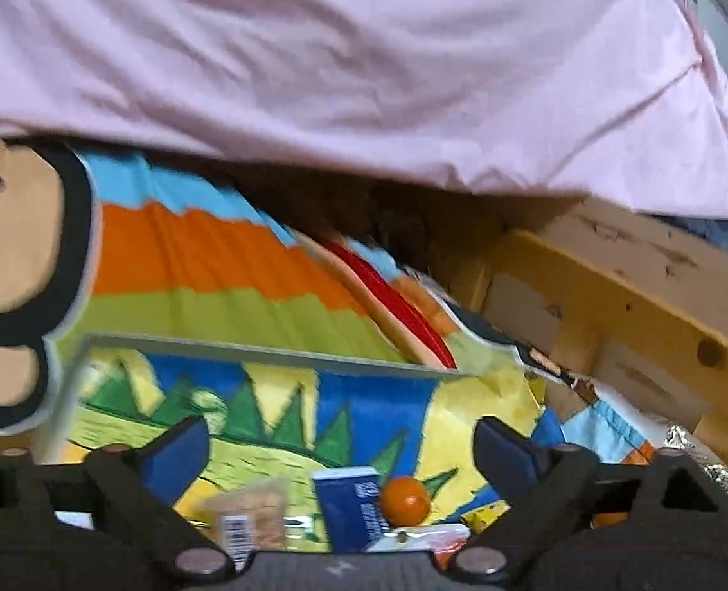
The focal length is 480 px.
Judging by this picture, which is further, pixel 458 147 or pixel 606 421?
pixel 458 147

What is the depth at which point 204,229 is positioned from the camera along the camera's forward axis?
39.5 cm

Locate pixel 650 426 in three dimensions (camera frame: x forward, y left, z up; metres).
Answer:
(0.314, -0.226, -0.100)

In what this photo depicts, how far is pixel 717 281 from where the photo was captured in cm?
35.8

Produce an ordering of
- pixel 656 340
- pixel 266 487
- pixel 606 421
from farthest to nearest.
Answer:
pixel 656 340 > pixel 606 421 > pixel 266 487

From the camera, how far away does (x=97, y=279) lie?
332mm

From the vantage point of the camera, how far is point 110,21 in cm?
37.3

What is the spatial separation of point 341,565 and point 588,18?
609 millimetres

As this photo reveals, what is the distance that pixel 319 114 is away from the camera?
0.44 meters

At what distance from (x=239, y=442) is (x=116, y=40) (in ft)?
1.29

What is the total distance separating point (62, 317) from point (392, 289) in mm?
316

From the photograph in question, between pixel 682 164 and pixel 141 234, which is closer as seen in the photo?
pixel 141 234

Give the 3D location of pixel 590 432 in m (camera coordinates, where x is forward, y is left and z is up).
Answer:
(0.335, -0.179, -0.106)

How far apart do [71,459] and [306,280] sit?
25.0 centimetres

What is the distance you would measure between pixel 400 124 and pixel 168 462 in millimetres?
421

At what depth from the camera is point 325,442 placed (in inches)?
12.72

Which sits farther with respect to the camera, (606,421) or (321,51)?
(321,51)

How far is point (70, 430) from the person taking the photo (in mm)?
263

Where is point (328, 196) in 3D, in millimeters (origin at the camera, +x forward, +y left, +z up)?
(647, 48, 136)

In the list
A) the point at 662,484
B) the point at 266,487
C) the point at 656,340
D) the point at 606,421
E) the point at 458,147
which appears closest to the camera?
the point at 662,484

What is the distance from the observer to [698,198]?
50.2cm

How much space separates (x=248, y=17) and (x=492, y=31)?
250mm

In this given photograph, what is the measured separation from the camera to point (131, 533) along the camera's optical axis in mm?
64
